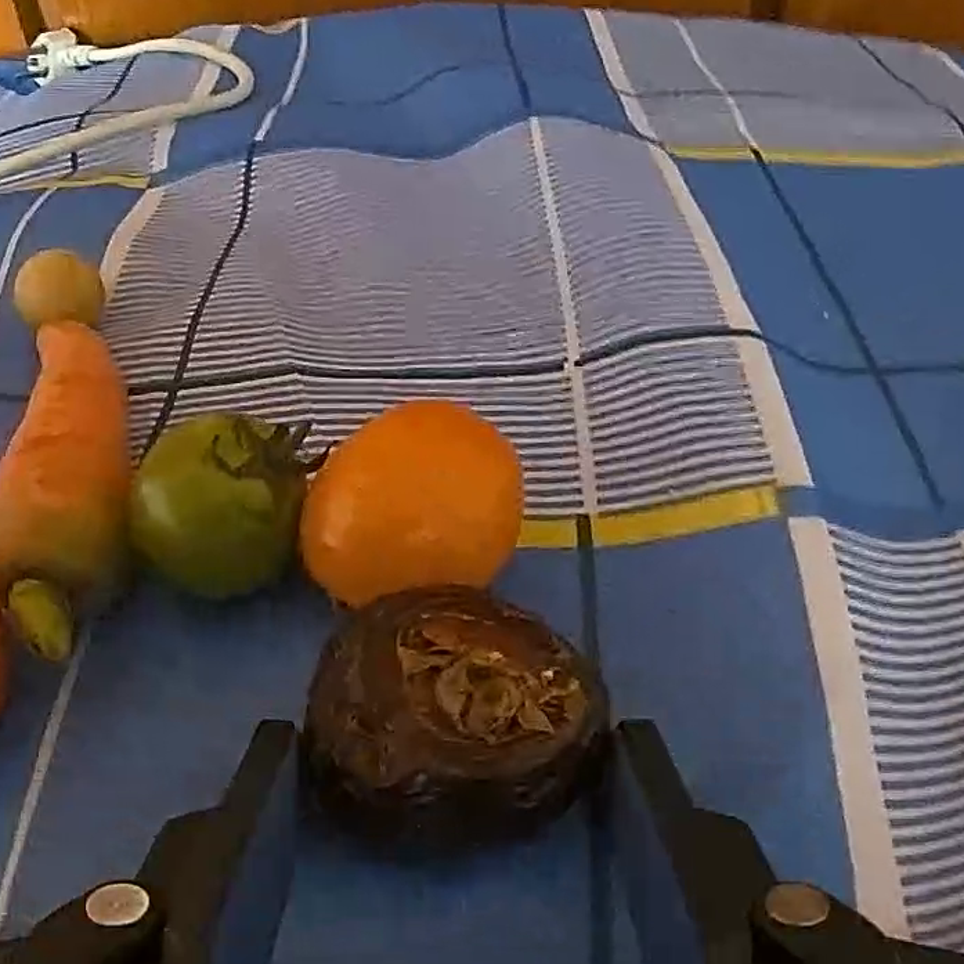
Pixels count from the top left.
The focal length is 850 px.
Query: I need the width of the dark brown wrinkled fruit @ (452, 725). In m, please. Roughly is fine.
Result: approx. 0.04 meters
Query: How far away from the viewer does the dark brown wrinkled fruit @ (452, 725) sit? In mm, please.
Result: approx. 107 millimeters
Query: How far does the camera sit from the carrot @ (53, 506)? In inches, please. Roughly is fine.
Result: approx. 5 inches
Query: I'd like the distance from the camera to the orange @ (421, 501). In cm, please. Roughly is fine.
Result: approx. 13 centimeters
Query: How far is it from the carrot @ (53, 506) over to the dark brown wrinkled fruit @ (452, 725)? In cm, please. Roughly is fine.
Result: approx. 8 centimeters
